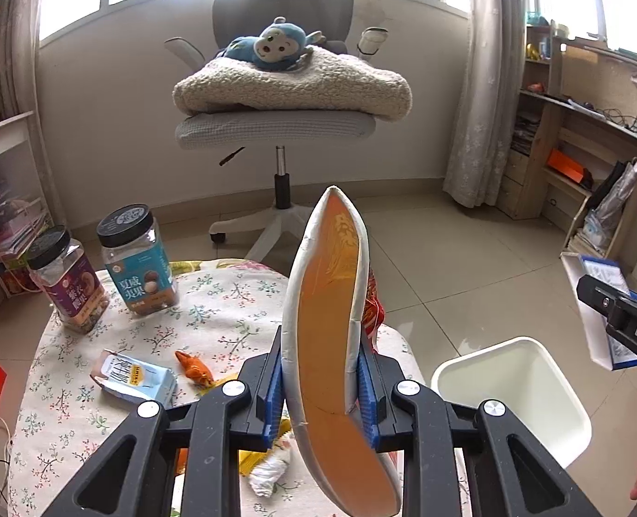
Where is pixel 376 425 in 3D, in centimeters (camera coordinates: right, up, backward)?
(1.6, -4.5, -6.7)

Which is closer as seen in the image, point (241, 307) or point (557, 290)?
point (241, 307)

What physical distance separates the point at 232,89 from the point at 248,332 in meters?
0.490

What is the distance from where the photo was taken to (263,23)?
0.741 m

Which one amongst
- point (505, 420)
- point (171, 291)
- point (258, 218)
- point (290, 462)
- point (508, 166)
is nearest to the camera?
point (505, 420)

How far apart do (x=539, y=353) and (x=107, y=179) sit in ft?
5.117

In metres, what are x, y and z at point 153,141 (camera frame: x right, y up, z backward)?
(-0.703, 0.502, -0.999)

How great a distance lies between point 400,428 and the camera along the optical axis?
0.064 m

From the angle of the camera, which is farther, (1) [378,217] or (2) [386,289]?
(1) [378,217]

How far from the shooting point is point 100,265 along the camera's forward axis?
3.106 feet

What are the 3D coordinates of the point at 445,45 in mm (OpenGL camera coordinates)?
(636, 1084, -1037)

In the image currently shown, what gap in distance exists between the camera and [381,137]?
1281mm

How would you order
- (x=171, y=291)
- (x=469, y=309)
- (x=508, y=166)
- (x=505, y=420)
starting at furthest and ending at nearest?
(x=508, y=166) → (x=469, y=309) → (x=171, y=291) → (x=505, y=420)

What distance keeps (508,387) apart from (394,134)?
1.232m

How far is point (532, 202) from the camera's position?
1259mm

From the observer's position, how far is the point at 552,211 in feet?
4.259

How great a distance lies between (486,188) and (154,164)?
5.204 ft

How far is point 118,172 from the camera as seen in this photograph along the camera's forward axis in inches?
39.64

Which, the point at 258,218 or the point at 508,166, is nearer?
the point at 258,218

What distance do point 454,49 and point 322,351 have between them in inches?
64.22

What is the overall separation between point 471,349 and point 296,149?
3.454 feet

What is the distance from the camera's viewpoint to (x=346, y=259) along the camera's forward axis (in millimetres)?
107

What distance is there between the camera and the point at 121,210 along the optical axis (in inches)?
14.66
